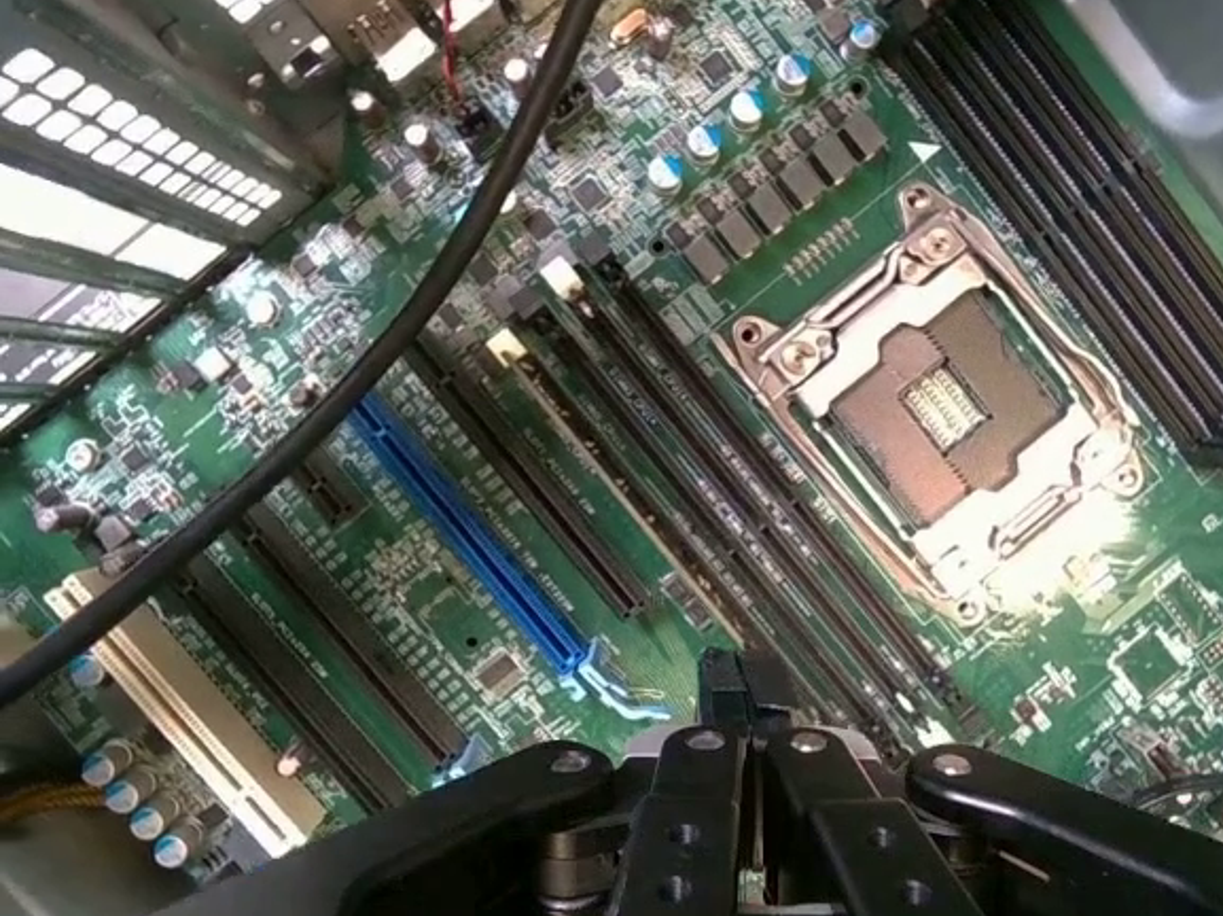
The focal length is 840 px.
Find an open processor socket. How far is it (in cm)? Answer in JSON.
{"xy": [944, 406], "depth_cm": 22.0}
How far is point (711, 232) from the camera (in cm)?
21.5
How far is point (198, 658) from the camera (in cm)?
21.4
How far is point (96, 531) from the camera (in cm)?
21.0
